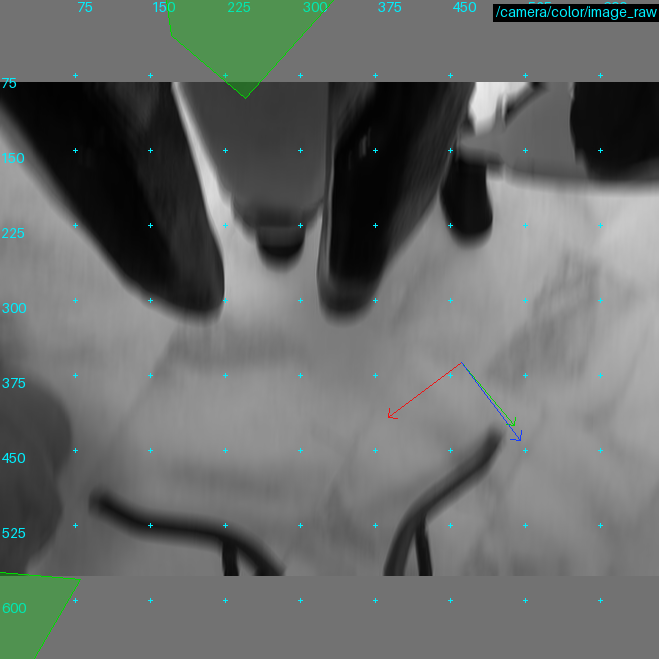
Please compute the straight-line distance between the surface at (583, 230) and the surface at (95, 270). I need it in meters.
0.761
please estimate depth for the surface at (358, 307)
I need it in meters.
0.092
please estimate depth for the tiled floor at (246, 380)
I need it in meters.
0.633
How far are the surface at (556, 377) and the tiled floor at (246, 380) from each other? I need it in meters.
0.518
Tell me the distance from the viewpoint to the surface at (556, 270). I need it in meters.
0.674
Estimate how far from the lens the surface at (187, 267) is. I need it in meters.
0.078
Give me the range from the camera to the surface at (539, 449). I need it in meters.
0.714
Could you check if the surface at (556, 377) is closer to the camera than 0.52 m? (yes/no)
no
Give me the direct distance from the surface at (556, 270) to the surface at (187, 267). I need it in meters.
0.725
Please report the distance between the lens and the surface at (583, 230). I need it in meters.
0.672
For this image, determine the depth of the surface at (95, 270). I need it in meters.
0.591
